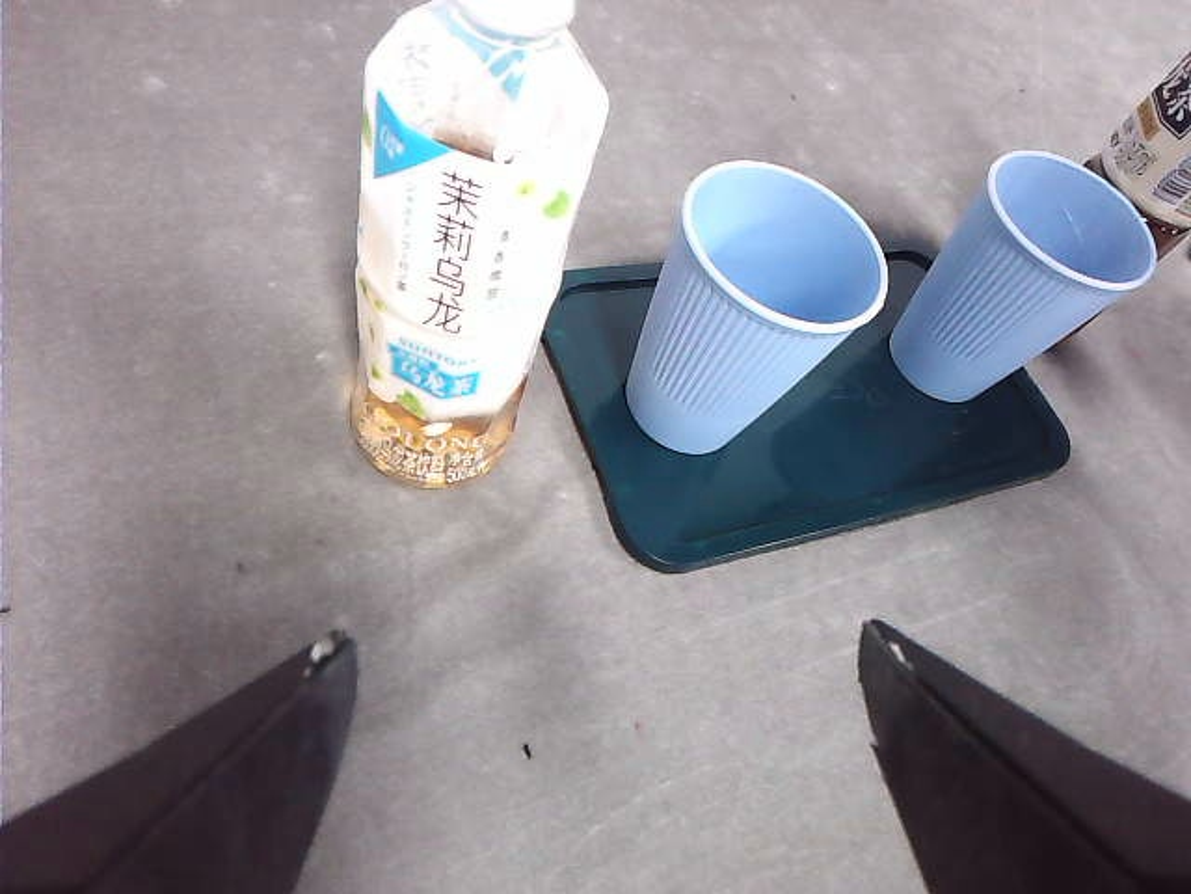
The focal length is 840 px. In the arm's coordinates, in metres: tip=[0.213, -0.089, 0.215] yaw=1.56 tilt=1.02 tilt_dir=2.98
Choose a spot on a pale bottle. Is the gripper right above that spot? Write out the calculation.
Pale bottle: at (464, 241)
Where the gripper would land: (469, 892)
Error right in the picture ~ -0.030 m
Error up in the picture ~ 0.136 m
Picture right, in the arm's axes = (cos(yaw), sin(yaw)) = (cos(1.56), sin(1.56)) = (0.011, 1.000)
Picture up, in the arm's axes = (-sin(yaw), cos(yaw)) = (-1.000, 0.011)
Move = error right * picture right + error up * picture up = -0.030 * (0.011, 1.000) + 0.136 * (-1.000, 0.011) = (-0.136, -0.029) m
Goal = tip + move = (0.213, -0.089) + (-0.136, -0.029) = (0.077, -0.118) m
Distance to move = sqrt((-0.136)**2 + (-0.029)**2) = 0.139 m
Lined up (within 0.02 m)? 0.139 >= 0.02, so no
